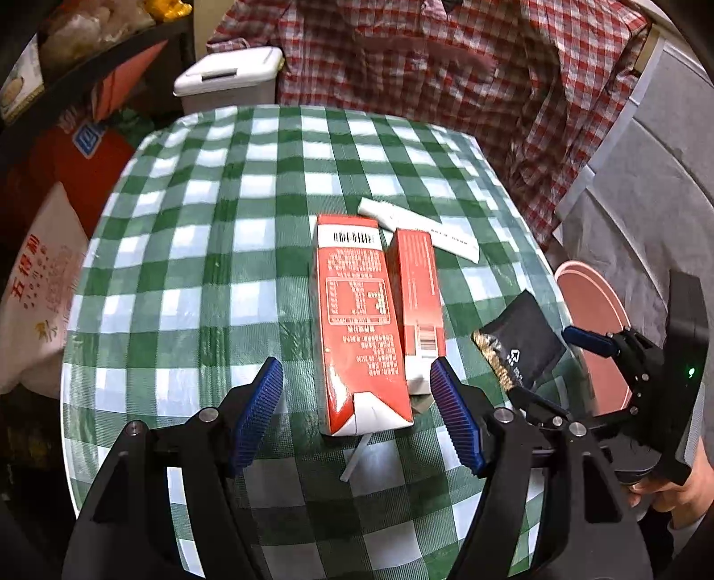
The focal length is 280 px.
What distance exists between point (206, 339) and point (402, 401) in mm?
124

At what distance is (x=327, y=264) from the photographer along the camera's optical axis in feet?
0.462

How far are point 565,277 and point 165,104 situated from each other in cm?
92.4

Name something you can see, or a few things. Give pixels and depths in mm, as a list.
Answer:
- round counter (188,250): 181 mm

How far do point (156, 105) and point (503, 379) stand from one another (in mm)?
844

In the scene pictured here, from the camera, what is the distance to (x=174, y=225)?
0.620 feet

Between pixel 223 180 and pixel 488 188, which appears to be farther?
pixel 488 188

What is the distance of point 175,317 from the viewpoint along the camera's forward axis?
156 mm

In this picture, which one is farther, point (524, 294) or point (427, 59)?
point (427, 59)

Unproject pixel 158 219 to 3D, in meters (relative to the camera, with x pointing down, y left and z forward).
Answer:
(-0.063, 0.175, 0.189)

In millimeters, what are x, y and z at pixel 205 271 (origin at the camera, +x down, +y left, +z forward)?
(-14, 110, 176)

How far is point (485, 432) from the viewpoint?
0.069 metres

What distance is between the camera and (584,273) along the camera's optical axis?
1.067ft

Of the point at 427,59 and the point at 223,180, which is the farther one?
the point at 427,59

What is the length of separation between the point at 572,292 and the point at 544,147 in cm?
29.3

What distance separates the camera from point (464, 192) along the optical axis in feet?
0.898

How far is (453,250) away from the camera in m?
0.226

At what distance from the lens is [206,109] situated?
36.3 cm
